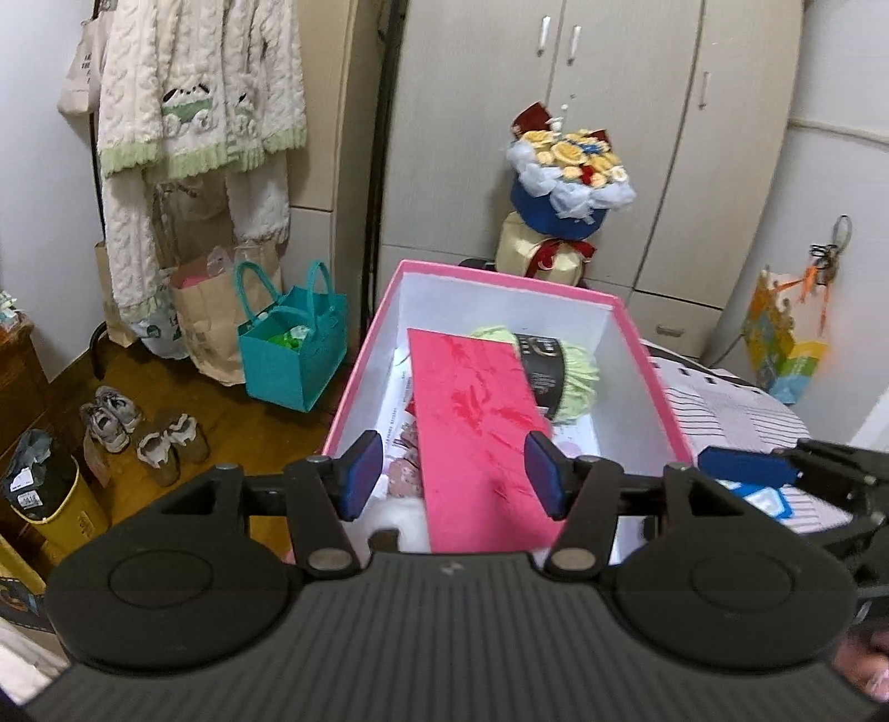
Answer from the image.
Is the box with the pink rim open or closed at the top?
The box with the pink rim is open at the top.
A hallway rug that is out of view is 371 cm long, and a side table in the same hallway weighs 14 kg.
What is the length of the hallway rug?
371 cm
how wide the teal bag near column 289, row 356 is, in mm? Answer in JSON.
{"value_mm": 251}
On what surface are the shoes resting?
A brown floor
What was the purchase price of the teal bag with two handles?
The price of the teal bag cannot be determined from the photo.
checking depth order, the flower bouquet near column 567, row 167 or the teal bag near column 289, row 356 nearer the camera? Answer in JSON.
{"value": "flower bouquet"}
